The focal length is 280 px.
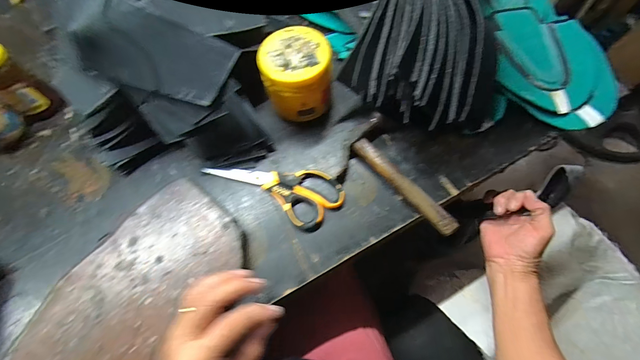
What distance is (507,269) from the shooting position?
375 millimetres

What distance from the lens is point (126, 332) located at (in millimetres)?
305

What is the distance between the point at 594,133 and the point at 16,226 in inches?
72.32

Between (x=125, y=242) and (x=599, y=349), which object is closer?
(x=125, y=242)

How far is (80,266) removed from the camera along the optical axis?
341mm

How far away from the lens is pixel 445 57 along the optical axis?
317 mm

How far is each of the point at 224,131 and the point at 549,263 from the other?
0.582 m

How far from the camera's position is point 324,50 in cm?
35.8

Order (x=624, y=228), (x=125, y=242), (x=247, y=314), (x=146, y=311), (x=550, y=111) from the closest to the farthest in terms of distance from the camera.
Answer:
1. (x=247, y=314)
2. (x=146, y=311)
3. (x=125, y=242)
4. (x=550, y=111)
5. (x=624, y=228)

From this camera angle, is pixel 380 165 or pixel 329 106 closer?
pixel 380 165

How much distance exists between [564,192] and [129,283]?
1.810ft

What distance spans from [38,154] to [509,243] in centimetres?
71.2

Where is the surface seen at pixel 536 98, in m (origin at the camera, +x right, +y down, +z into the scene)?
(0.313, -0.118, 0.398)

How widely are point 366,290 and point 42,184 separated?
1.827 ft

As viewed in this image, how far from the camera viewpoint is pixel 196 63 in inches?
12.10

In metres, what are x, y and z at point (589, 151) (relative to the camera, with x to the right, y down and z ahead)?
(1.213, -0.127, 1.241)

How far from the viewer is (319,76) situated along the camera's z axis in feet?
1.168

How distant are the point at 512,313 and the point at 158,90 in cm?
50.7

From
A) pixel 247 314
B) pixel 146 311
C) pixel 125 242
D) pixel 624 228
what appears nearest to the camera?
pixel 247 314

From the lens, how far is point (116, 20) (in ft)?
0.912

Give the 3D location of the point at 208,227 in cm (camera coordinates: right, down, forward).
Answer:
(-14.2, 6.1, 35.2)

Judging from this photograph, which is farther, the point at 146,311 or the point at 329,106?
the point at 329,106

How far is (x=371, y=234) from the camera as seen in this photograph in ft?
1.147
